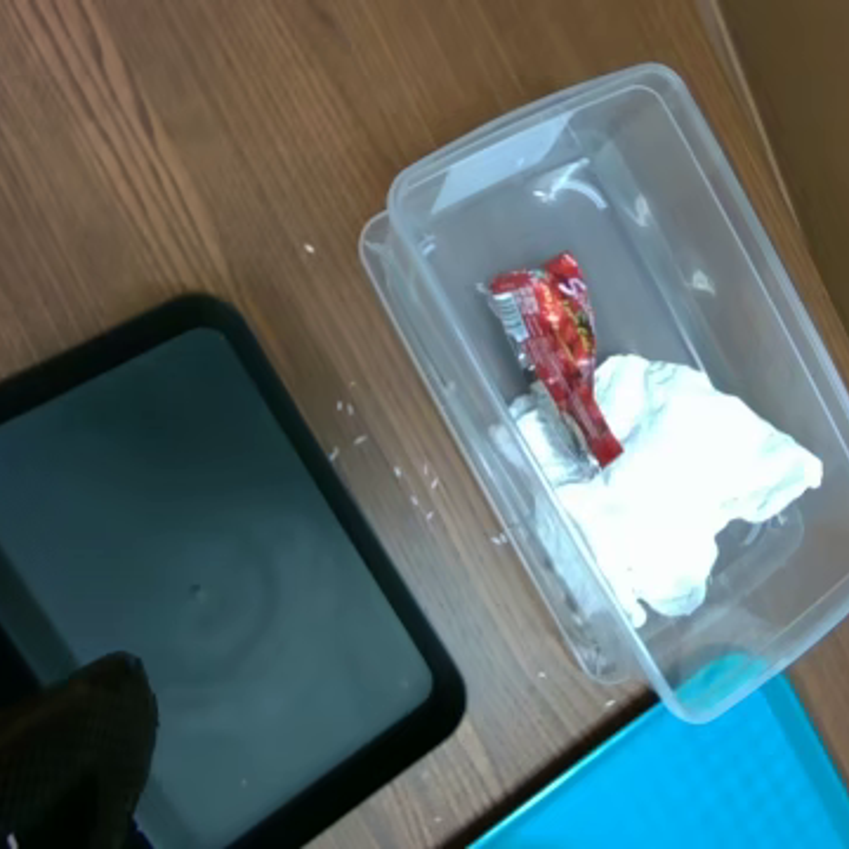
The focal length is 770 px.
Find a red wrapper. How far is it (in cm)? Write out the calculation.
Location: (538, 295)
Opposite edges: (530, 270), (592, 455)
Size in the image = sqrt((592 - 530)^2 + (455 - 270)^2) = 195 px
True size ≈ 12.0 cm
Distance from the camera = focal length * true size / size in the image = 770 * 12.0 / 195 = 47.4 cm
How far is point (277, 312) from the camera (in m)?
0.439
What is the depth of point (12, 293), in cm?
39.5
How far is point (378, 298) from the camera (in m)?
0.460
